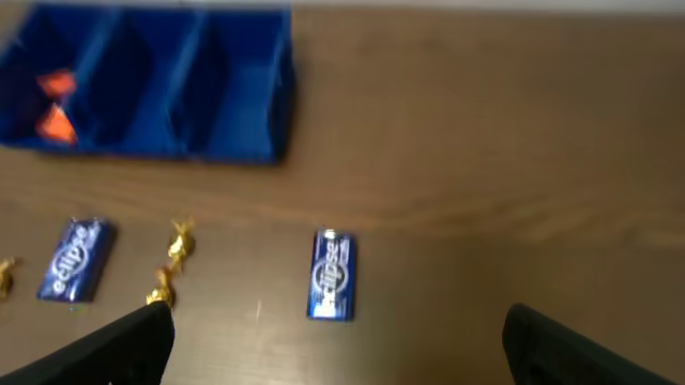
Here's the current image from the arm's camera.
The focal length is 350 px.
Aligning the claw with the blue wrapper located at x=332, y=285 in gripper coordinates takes 0.4 in to the left and 5.5 in down.
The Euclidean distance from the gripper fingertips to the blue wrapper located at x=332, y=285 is 8.4 in.
